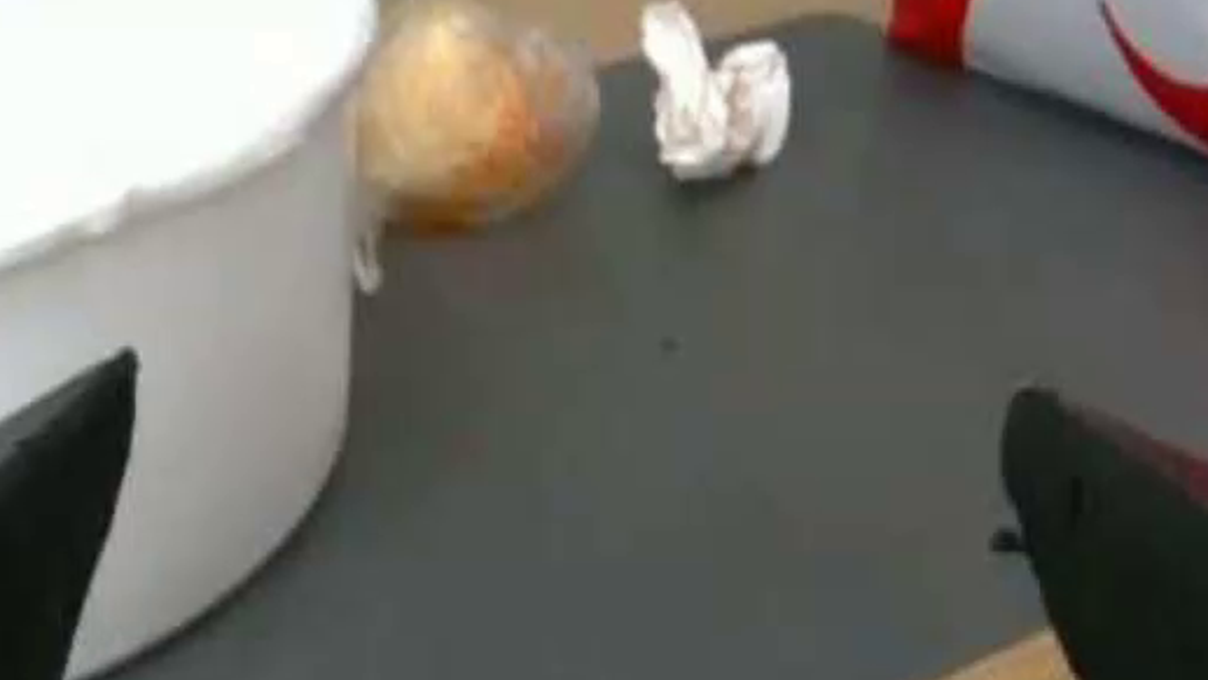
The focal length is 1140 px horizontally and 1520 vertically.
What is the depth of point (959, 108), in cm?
50.3
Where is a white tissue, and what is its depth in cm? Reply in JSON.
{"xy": [725, 113], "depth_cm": 44.3}
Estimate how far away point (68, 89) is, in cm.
37.1
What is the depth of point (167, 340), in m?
0.218
